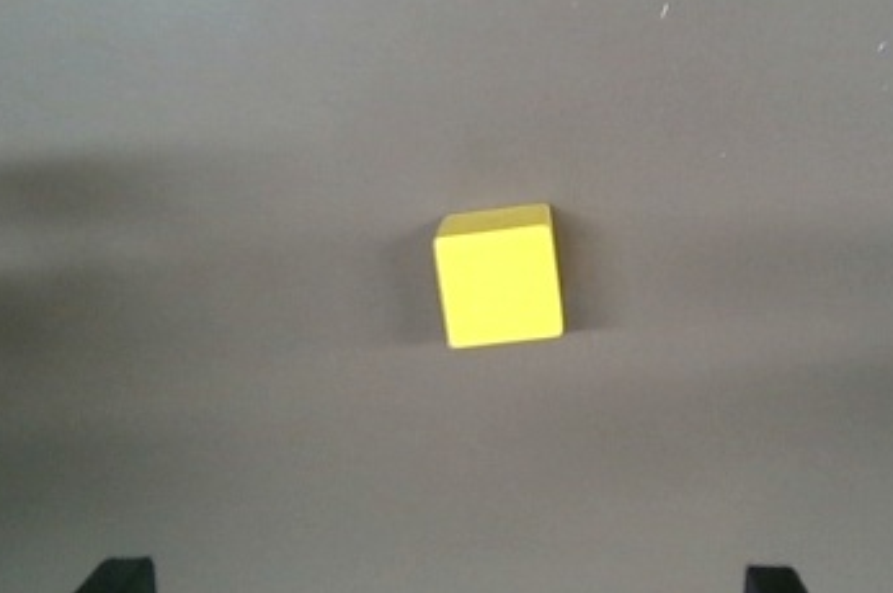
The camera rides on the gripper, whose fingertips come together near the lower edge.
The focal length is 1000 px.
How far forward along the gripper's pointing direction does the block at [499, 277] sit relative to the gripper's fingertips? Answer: About 0.26 meters along the axis.
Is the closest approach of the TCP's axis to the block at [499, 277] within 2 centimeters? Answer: yes
